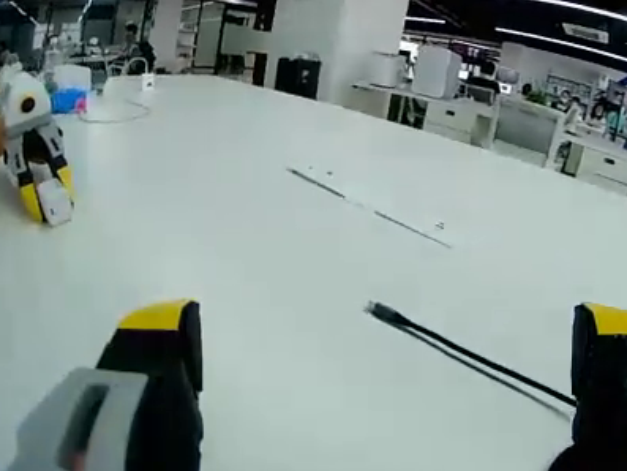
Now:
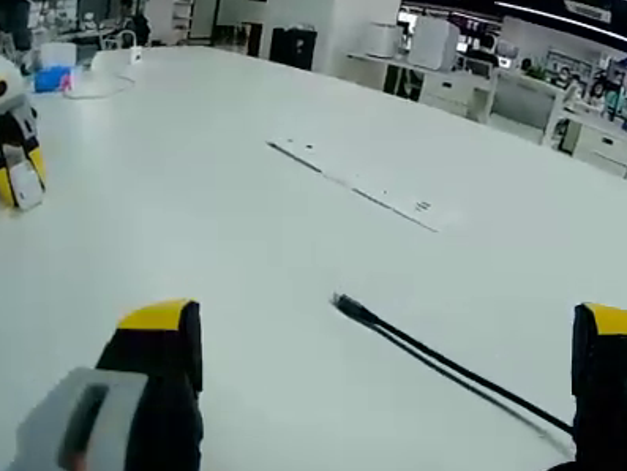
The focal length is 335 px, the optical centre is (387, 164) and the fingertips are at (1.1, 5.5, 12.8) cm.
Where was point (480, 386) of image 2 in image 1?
[505, 376]
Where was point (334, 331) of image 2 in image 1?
[362, 334]
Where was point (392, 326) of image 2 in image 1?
[424, 328]
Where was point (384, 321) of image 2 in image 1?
[416, 324]
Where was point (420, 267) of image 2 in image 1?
[441, 278]
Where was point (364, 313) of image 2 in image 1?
[397, 318]
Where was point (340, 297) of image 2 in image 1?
[375, 305]
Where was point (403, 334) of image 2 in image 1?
[434, 334]
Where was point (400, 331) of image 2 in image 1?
[431, 331]
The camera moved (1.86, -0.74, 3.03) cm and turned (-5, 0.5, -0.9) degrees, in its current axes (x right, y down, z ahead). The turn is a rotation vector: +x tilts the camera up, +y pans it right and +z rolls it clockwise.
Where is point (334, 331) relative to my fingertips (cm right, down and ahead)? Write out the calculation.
In image 1: (362, 334)
Lens distortion: significant, but it mostly cancels in the depth
Corrected for the turn = (362, 334) rotated by (5, -0.5, 0.9) degrees = (358, 298)
Disparity in y = 298 − 331 = -33 px
Pixels from centre = 298 − 164 = 134 px
Depth = (focal length × move down − pixels from centre × move ahead) ÷ disparity = (335 × (-0.74) − 134 × 3.03) ÷ (-33) = (-247.9 − 406.02) ÷ (-33) = -653.92 ÷ (-33) = 19.8 cm
Right of the camera ≈ -3.5 cm
Down from the camera ≈ 11.0 cm
From the fingertips = (right, down, depth) − fingertips = (-3.5, 11.0, 19.8) − (1.1, 5.5, 12.8) = (-4.6, 5.5, 7.0) cm
If I closed now, would that point be between the fingertips? no
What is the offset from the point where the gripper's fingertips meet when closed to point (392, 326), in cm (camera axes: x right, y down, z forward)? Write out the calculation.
In image 1: (424, 328)
Lens distortion: significant, but it mostly cancels in the depth
Corrected for the turn = (424, 328) rotated by (5, -0.5, 0.9) degrees = (417, 294)
Disparity in y = 294 − 326 = -32 px
Pixels from centre = 294 − 164 = 130 px
Depth = (focal length × move down − pixels from centre × move ahead) ÷ disparity = (335 × (-0.74) − 130 × 3.03) ÷ (-32) = (-247.9 − 393.9) ÷ (-32) = -641.8 ÷ (-32) = 20.1 cm
Right of the camera ≈ 0.3 cm
Down from the camera ≈ 10.6 cm
From the fingertips = (right, down, depth) − fingertips = (0.3, 10.6, 20.1) − (1.1, 5.5, 12.8) = (-0.8, 5.1, 7.3) cm
If I closed now, would that point be between the fingertips? no
